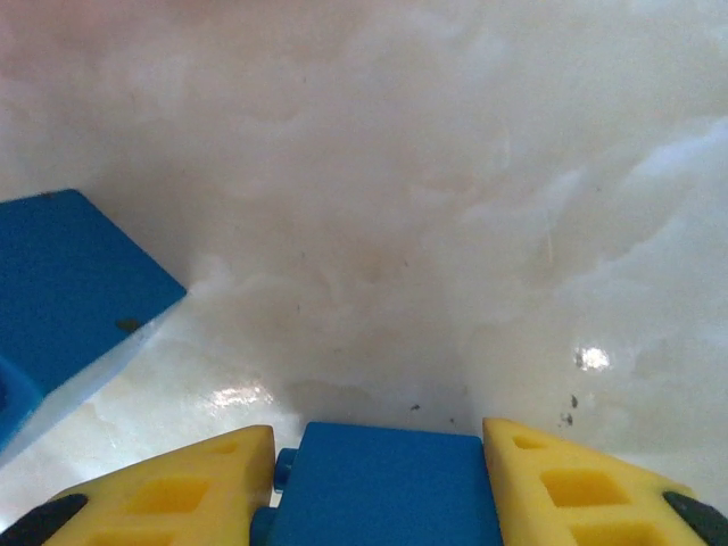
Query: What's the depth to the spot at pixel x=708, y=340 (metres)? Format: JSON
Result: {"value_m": 0.083}
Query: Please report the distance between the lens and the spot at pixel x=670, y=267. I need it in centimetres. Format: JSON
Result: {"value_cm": 8.0}
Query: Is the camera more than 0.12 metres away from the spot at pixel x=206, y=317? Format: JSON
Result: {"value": false}
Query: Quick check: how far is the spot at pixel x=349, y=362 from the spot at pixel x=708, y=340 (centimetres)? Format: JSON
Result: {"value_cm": 6.9}
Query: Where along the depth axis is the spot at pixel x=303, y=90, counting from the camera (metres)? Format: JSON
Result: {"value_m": 0.079}
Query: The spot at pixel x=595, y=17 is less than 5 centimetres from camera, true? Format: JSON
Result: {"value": false}
